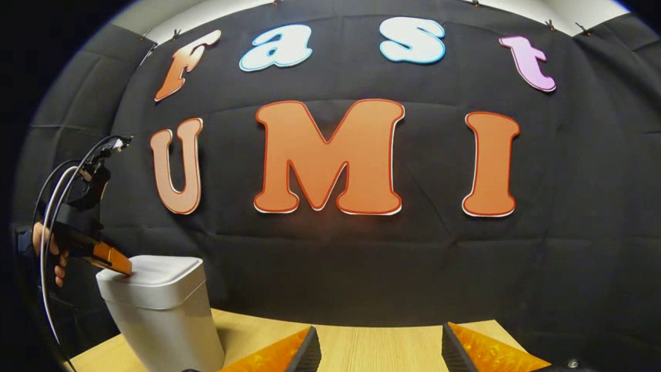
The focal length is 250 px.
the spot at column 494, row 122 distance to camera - 51.4cm
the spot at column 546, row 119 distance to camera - 49.3cm
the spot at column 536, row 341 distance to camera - 44.7cm
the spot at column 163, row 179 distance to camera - 63.9cm
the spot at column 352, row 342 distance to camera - 51.2cm
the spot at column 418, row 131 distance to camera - 54.1cm
